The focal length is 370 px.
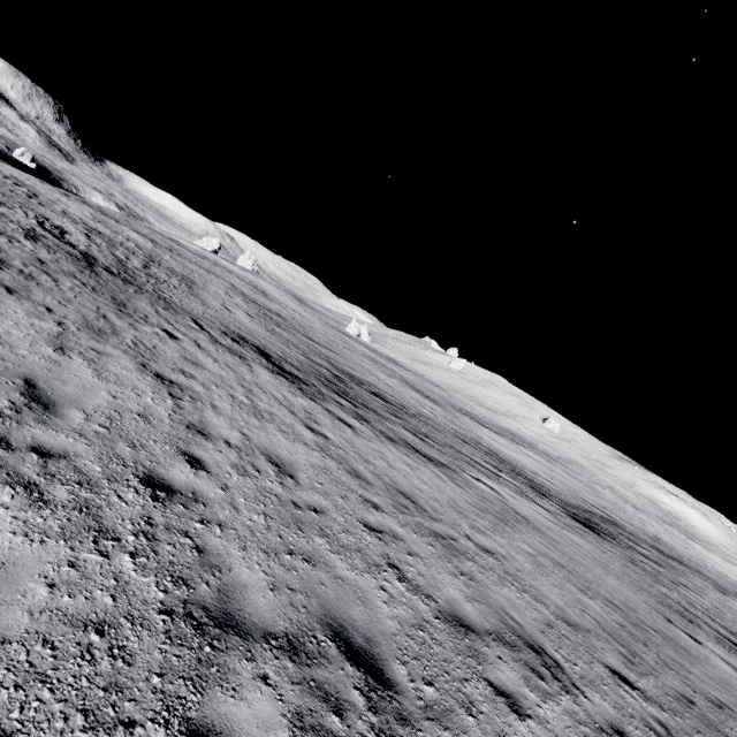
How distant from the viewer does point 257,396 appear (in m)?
11.1

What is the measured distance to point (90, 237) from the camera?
19766 millimetres

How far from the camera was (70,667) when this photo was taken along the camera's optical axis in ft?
9.25

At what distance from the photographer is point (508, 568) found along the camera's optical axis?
9328 mm

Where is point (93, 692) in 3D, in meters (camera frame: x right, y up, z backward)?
(-2.05, -2.42, -2.76)

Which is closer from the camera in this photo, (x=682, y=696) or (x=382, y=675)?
(x=382, y=675)

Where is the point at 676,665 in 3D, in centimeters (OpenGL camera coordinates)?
(789, -759, -944)

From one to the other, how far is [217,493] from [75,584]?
2.38 meters

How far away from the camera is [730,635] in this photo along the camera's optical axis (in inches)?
622

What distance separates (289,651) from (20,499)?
326 centimetres

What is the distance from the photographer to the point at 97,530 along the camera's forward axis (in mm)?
4020

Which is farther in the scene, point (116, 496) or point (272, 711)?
point (116, 496)

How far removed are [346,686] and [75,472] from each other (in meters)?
4.06

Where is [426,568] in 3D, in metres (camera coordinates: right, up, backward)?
(1.12, -3.86, -7.12)

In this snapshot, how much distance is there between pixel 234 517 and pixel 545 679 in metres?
5.58

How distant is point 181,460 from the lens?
6043mm

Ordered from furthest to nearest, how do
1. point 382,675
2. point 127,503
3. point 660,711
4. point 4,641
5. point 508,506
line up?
point 508,506 > point 660,711 > point 127,503 > point 382,675 > point 4,641

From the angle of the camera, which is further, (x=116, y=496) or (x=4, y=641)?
(x=116, y=496)

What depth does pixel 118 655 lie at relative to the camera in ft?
10.0

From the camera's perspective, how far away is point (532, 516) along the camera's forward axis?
16.2m

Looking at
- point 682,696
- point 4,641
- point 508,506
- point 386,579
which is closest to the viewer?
point 4,641

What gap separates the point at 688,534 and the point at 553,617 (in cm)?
6140

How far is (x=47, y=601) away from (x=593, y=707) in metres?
7.75
